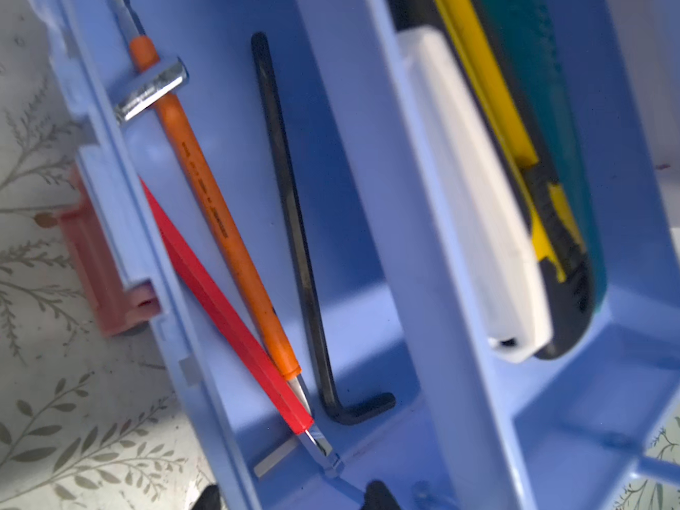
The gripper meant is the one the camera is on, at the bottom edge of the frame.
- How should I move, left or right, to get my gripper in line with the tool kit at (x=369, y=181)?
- Right for the tool kit at (x=369, y=181).
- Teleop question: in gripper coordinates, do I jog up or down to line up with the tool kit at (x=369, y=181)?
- The gripper should go up.
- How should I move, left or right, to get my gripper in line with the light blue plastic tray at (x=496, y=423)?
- Right for the light blue plastic tray at (x=496, y=423).
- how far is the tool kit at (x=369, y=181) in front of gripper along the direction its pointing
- Roughly 30 millimeters.
